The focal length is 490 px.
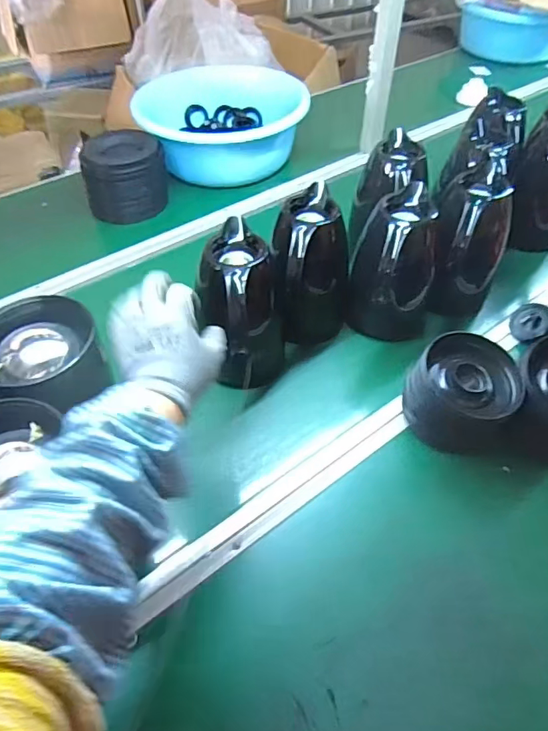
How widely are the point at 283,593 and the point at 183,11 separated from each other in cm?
177.8

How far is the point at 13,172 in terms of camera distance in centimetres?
138.5

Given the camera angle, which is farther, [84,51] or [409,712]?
[84,51]

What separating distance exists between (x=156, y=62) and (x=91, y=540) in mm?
1780

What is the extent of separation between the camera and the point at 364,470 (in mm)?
604

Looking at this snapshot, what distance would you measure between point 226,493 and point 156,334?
0.27m

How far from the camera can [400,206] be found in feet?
2.27

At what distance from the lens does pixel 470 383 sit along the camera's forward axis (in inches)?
23.43

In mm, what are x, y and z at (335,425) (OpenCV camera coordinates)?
(88, 85, 694)

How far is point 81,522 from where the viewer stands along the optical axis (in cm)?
30.8

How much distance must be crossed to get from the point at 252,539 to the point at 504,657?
0.29 metres

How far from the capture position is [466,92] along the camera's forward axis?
1.33 metres

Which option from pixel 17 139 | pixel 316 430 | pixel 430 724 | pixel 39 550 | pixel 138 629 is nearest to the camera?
pixel 39 550

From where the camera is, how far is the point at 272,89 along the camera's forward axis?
1200 millimetres

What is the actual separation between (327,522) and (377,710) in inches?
7.14

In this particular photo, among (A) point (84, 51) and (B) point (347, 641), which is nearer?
(B) point (347, 641)

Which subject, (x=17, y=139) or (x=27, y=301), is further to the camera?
(x=17, y=139)

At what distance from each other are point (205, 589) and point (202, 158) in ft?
2.76

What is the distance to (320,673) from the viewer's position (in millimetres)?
480

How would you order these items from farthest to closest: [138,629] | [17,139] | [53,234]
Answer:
[17,139]
[53,234]
[138,629]

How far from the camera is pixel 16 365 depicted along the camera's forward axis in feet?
1.74

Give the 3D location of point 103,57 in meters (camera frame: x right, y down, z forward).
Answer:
(-0.787, -1.419, 2.254)

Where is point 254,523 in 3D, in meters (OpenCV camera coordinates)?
(-0.023, 0.187, 0.580)
